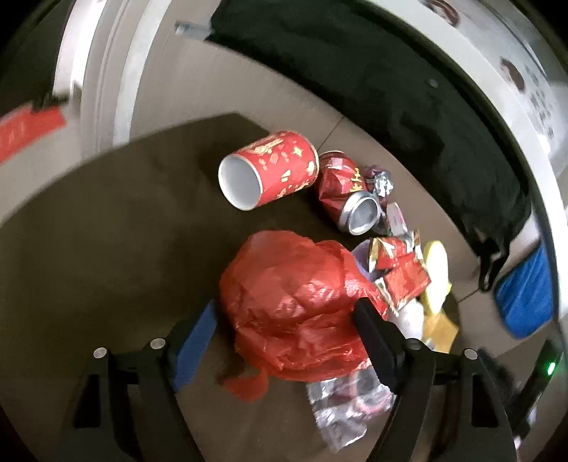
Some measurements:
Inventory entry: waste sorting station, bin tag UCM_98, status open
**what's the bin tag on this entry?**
The bin tag is UCM_98.

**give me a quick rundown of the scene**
A gripper is reaching over a dark surface with a pile of litter on it. There's a crumpled red plastic bag between the fingers, with a red and white cup, a crushed red can and some small wrappers behind it. Black material with a pale edge runs along the upper right.

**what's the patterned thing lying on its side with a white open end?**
a paper cup

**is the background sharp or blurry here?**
blurry, especially upper left

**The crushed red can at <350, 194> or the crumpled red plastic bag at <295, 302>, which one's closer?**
crumpled red plastic bag

